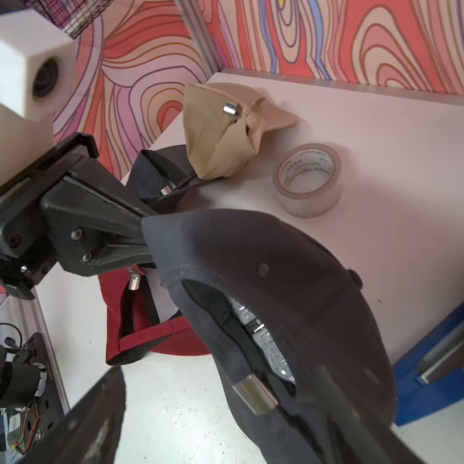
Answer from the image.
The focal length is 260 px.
(1) If the aim is to nudge the tape roll so it ends up nearer the beige cap at (236, 147), should the gripper contact the tape roll on its right or left side from the camera's perspective?
Solution: right
(2) Would sliding the tape roll a little rightward in the image bring it nearer to the beige cap at (236, 147)?
Solution: no
